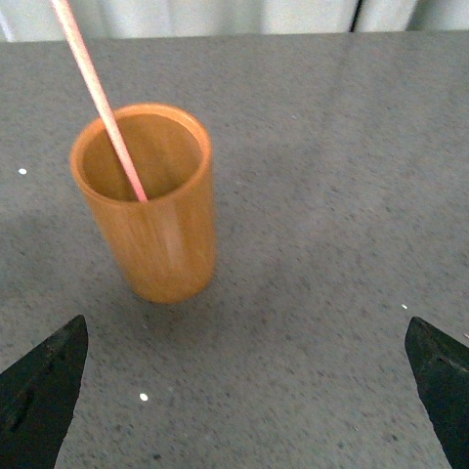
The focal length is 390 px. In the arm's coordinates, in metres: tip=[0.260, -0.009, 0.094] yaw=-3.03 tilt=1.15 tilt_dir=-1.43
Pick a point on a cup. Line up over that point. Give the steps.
Cup: pixel (161, 236)
Going straight down, the gripper lands at: (231, 441)
Gap right in the image ≈ -0.038 m
Gap up in the image ≈ 0.087 m
Image right, in the arm's axes = (cos(yaw), sin(yaw)) = (cos(-3.03), sin(-3.03)) = (-0.994, -0.111)
Image up, in the arm's axes = (-sin(yaw), cos(yaw)) = (0.111, -0.994)
Move = gap right × image right + gap up × image up = -0.038 × (-0.994, -0.111) + 0.087 × (0.111, -0.994) = (0.047, -0.082) m
New position = tip + move = (0.260, -0.009) + (0.047, -0.082) = (0.307, -0.091) m
Length of the move = √(0.047² + (-0.082)²) = 0.095 m
Lined up to begin with (within 0.02 m)? 0.095 ≥ 0.02, so no
